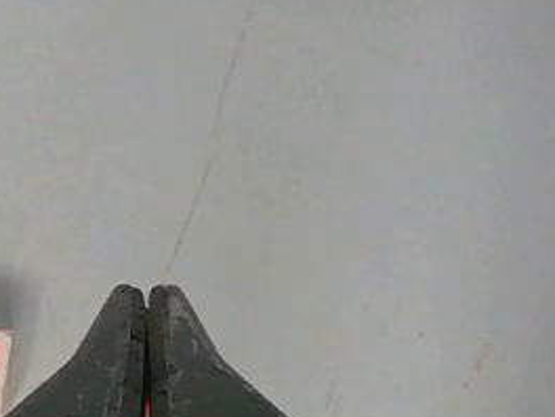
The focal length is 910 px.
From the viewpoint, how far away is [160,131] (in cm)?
30.1

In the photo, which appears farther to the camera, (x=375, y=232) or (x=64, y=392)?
(x=375, y=232)

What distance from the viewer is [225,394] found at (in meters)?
0.096

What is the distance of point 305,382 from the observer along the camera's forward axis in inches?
12.26

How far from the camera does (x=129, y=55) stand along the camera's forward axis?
30.0 centimetres

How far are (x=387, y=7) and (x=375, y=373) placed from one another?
0.127 m

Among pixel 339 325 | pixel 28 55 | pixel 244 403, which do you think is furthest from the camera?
pixel 339 325

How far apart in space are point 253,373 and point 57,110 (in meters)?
0.109

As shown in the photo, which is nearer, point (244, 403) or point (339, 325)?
point (244, 403)

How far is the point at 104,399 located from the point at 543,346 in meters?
0.266

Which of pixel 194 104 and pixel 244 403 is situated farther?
pixel 194 104

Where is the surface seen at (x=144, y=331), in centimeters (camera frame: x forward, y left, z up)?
(11.8, 1.8, -1.6)

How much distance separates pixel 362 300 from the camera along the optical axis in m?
0.318

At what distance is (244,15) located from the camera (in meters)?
0.310

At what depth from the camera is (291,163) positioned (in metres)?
0.313

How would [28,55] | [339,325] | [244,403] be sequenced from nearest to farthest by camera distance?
[244,403], [28,55], [339,325]

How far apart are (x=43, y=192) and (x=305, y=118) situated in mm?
93

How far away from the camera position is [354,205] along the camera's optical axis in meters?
0.318

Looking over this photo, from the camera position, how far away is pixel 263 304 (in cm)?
30.9

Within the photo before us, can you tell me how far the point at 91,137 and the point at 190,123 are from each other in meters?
0.034

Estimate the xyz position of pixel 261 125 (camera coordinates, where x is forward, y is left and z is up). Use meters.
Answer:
(0.310, 0.006, 0.028)

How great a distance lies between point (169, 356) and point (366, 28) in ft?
0.765

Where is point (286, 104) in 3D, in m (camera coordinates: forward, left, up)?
(0.313, -0.002, 0.036)
